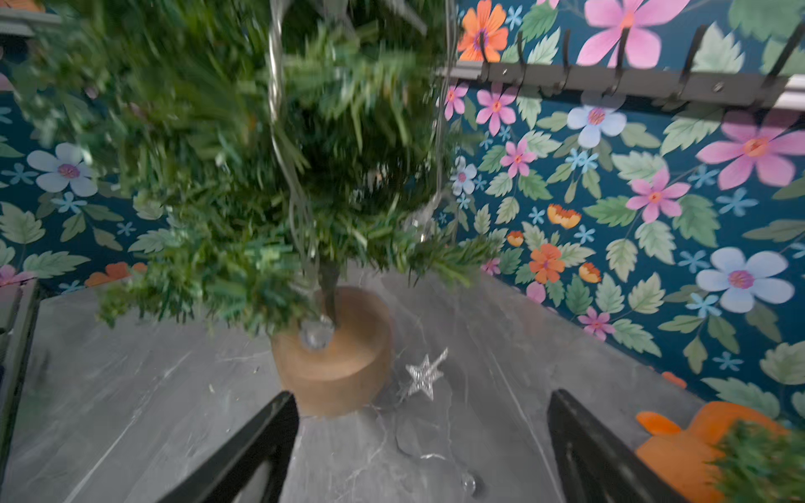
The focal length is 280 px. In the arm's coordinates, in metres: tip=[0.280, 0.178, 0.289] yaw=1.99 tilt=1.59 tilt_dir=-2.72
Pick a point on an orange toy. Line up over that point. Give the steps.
Orange toy: pixel (677, 453)
Where the gripper would land: below the image
Offset right in the image ≈ 0.298 m
Offset up in the image ≈ 0.118 m
Image right, in the arm's axes = (cos(yaw), sin(yaw)) = (cos(1.99), sin(1.99)) = (-0.407, 0.913)
Image up, in the arm's axes = (-sin(yaw), cos(yaw)) = (-0.913, -0.407)
Move = offset right × image right + offset up × image up = 0.298 × (-0.407, 0.913) + 0.118 × (-0.913, -0.407) = (-0.229, 0.224) m
Goal = tip + move = (0.280, 0.178) + (-0.229, 0.224) = (0.051, 0.402) m
Distance to move = √((-0.229)² + 0.224²) = 0.320 m
Lined up to begin with (within 0.02 m)? 0.320 ≥ 0.02, so no
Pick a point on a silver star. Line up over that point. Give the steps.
Silver star: pixel (426, 372)
Where the gripper would land: below the image
Offset right in the image ≈ 0.039 m
Offset up in the image ≈ 0.250 m
Image right, in the arm's axes = (cos(yaw), sin(yaw)) = (cos(1.99), sin(1.99)) = (-0.407, 0.913)
Image up, in the arm's axes = (-sin(yaw), cos(yaw)) = (-0.913, -0.407)
Move = offset right × image right + offset up × image up = 0.039 × (-0.407, 0.913) + 0.250 × (-0.913, -0.407) = (-0.244, -0.066) m
Goal = tip + move = (0.280, 0.178) + (-0.244, -0.066) = (0.036, 0.112) m
Distance to move = √((-0.244)² + (-0.066)²) = 0.253 m
Lined up to begin with (within 0.02 m)? 0.253 ≥ 0.02, so no
